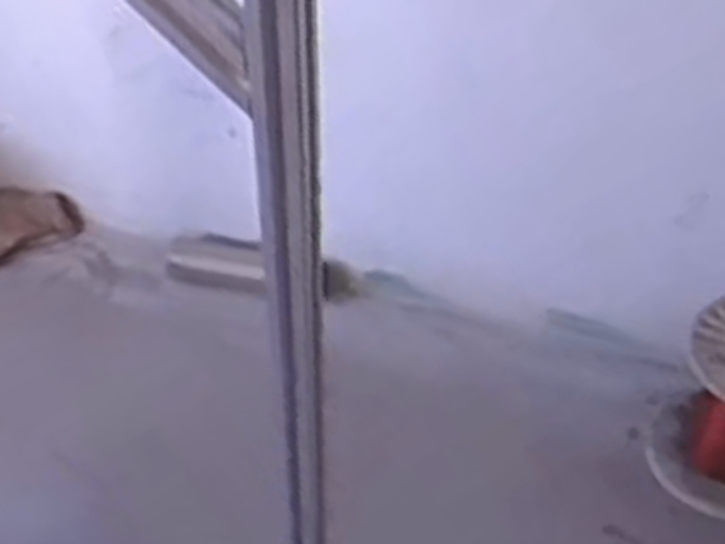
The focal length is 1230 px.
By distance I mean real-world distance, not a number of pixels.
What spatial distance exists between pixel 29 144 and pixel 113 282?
24.2 centimetres

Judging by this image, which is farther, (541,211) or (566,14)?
(541,211)

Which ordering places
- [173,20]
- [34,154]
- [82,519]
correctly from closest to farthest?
1. [173,20]
2. [82,519]
3. [34,154]

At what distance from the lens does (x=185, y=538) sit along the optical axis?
1.563 metres

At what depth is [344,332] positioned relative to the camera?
1733 mm

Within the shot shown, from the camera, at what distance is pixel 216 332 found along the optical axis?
69.31 inches

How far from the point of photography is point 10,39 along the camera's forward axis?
68.18 inches

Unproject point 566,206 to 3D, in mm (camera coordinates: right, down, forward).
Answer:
(270, -85, 1665)

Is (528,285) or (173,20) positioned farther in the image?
(528,285)

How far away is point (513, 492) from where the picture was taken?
164.1cm

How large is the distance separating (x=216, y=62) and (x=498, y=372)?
112.8 cm

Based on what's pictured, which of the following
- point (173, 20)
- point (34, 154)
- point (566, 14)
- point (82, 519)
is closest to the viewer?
point (173, 20)

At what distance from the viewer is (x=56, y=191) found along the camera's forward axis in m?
1.871

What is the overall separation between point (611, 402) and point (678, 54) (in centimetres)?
47.2

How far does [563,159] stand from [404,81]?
0.231 meters

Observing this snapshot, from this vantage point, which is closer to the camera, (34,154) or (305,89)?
(305,89)

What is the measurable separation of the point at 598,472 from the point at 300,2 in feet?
3.728

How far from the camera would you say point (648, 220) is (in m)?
1.640

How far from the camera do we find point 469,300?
178.6 centimetres

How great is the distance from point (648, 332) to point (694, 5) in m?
0.465

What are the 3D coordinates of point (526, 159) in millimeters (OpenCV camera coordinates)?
(215, -146, 1651)

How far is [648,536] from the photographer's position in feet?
5.184

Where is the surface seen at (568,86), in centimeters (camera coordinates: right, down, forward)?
(25.5, -22.9, 157.2)
